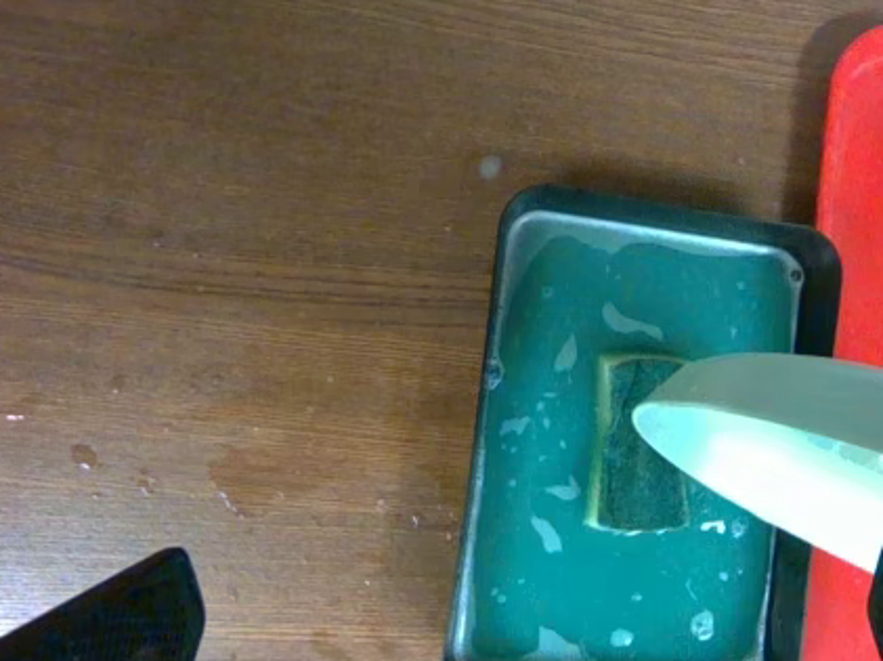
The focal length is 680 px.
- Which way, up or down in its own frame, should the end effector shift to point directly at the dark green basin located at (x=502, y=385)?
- down
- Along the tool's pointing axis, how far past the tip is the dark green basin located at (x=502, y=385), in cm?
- 25.7 centimetres
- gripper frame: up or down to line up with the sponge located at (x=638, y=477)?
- down
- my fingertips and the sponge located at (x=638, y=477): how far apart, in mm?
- 275 millimetres
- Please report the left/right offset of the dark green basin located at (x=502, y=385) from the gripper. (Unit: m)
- left by 0.022 metres
